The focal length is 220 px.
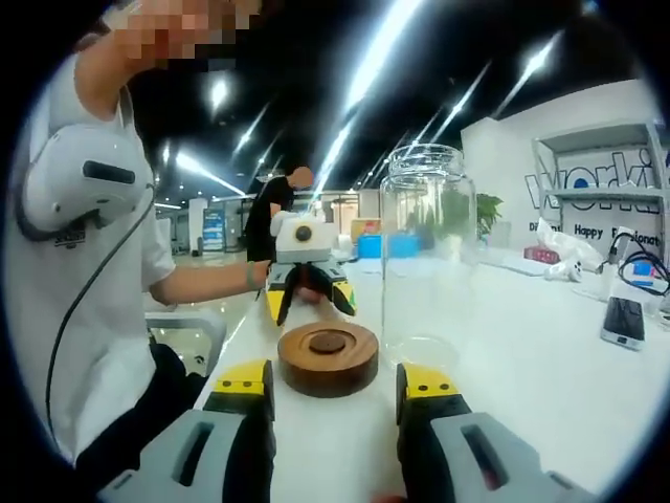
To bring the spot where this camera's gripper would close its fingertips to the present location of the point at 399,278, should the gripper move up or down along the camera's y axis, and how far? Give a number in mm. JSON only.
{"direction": "up", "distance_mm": 40}

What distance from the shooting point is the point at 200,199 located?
4846 millimetres

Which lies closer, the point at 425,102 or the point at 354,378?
the point at 354,378

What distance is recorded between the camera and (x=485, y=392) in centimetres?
10.7

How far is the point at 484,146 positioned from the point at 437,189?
12.180ft

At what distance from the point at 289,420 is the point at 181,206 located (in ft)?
21.207

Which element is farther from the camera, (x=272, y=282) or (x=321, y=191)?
(x=321, y=191)

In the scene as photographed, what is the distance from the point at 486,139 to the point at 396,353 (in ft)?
12.373

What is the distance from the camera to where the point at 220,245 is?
5.144m

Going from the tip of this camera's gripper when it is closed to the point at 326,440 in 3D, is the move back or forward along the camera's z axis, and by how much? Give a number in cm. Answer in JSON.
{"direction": "back", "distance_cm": 4.0}

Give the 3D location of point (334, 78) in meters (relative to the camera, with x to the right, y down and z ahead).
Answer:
(-0.104, -2.369, 2.250)

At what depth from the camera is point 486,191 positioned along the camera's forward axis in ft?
9.176

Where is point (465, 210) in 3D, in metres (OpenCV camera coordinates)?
(0.086, -0.033, 0.137)

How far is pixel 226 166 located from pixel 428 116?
4.533 meters

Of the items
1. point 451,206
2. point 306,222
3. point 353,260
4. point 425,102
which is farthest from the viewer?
point 425,102

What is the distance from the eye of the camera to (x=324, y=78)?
224.0cm

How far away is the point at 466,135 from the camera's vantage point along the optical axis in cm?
294.2

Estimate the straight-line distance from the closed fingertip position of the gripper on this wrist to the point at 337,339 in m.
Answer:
0.016

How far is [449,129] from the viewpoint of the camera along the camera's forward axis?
3279 millimetres

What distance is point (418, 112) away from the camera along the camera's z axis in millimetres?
3023

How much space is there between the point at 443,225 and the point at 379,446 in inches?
5.45

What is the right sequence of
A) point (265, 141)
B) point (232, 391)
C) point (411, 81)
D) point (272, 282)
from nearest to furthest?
point (232, 391)
point (272, 282)
point (411, 81)
point (265, 141)

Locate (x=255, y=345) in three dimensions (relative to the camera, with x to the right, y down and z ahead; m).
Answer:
(-0.081, 0.083, 0.188)

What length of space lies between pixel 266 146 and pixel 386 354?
4912 millimetres

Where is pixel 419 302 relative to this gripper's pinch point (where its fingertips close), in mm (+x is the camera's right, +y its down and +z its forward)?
(43, -24, 22)

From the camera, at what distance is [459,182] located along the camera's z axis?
0.134 metres

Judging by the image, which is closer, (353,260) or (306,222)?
(306,222)
